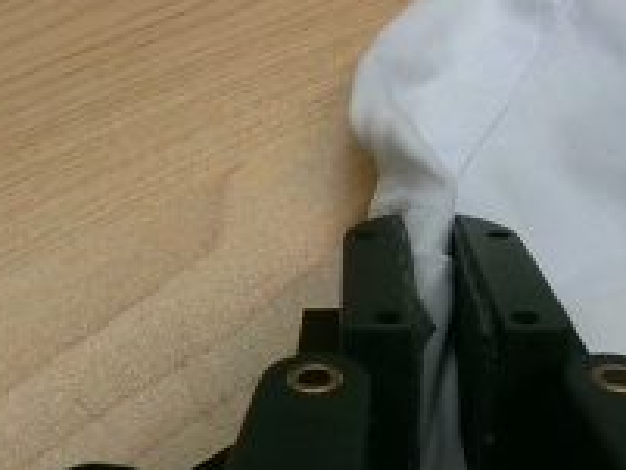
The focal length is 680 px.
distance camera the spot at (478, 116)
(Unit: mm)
Looking through the camera, the spot at (478, 116) is about 120 millimetres away.

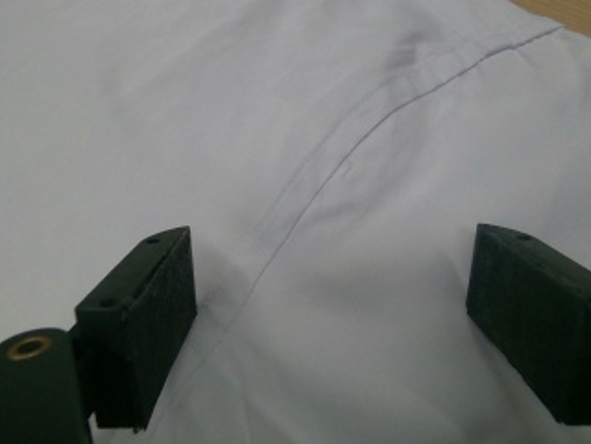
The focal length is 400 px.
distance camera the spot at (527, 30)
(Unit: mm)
Looking through the camera, the spot at (527, 30) is about 148 millimetres away.

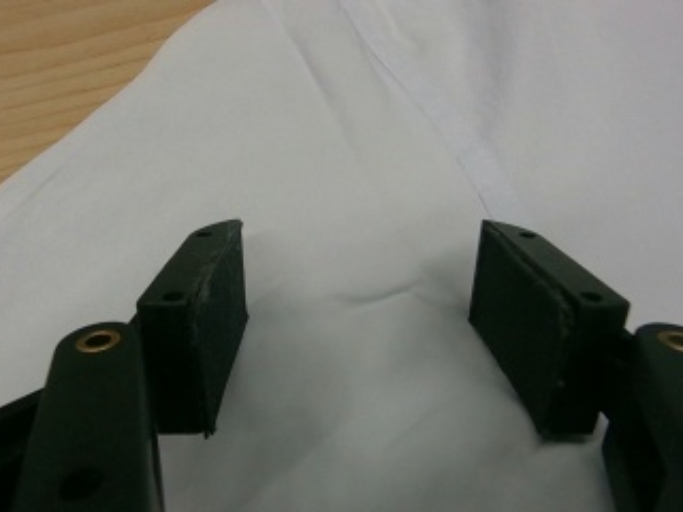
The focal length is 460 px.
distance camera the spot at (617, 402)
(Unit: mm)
Looking through the camera, the spot at (617, 402) is about 72 millimetres away.

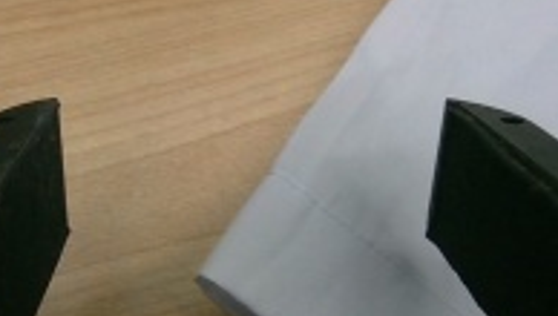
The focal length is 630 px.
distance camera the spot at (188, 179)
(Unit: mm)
Looking through the camera, the spot at (188, 179) is about 130 millimetres away.

